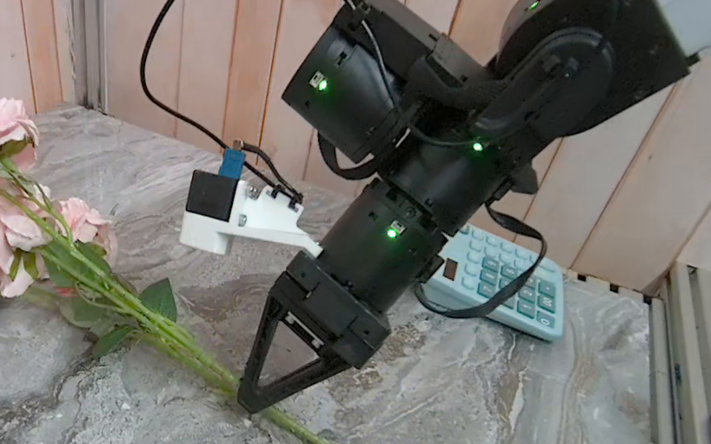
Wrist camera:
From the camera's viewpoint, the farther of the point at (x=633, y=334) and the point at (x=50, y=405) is the point at (x=633, y=334).
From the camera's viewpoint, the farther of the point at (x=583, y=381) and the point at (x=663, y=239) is the point at (x=663, y=239).
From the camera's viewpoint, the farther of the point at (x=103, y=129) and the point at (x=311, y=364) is the point at (x=103, y=129).
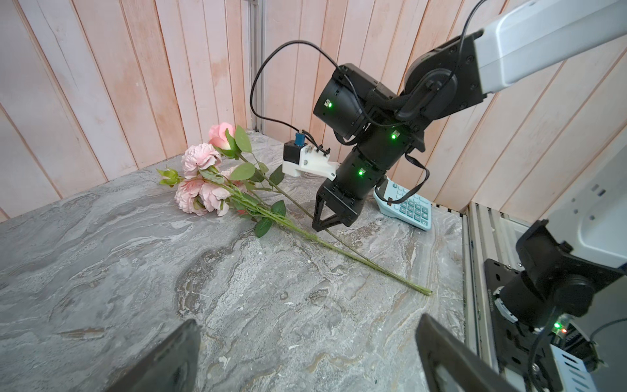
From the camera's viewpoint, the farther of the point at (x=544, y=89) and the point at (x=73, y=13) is the point at (x=544, y=89).
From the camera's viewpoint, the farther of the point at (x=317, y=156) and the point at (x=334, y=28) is the point at (x=334, y=28).
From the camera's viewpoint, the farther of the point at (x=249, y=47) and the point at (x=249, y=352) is the point at (x=249, y=47).
